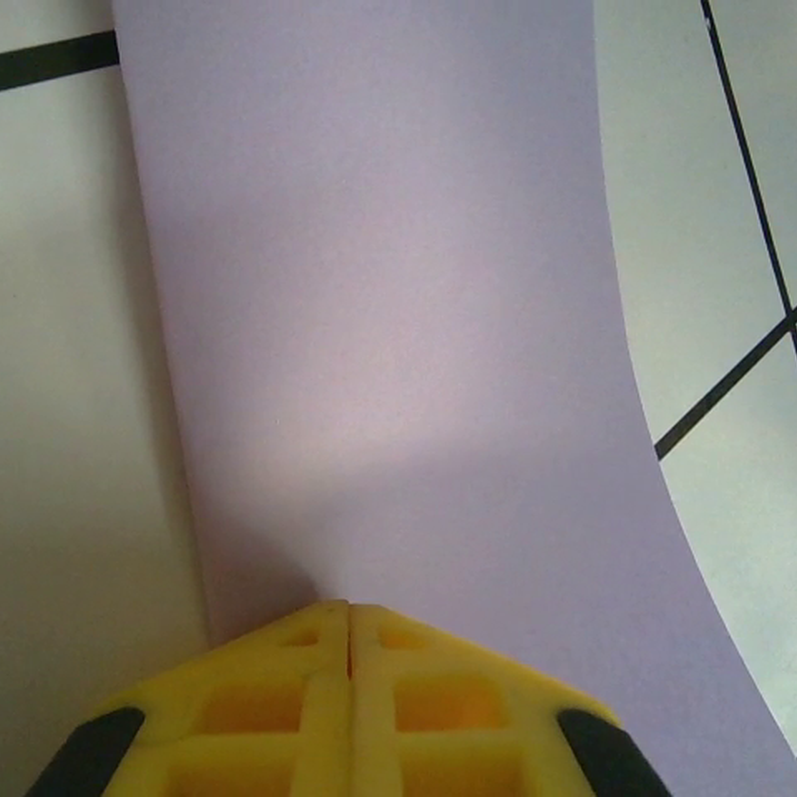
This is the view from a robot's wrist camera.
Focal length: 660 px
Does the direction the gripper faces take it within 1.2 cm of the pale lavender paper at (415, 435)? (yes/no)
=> No
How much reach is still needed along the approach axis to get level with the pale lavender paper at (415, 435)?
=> 0.8 in
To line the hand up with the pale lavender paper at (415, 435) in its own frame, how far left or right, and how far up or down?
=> Right: 0.5 in, up: 0.9 in
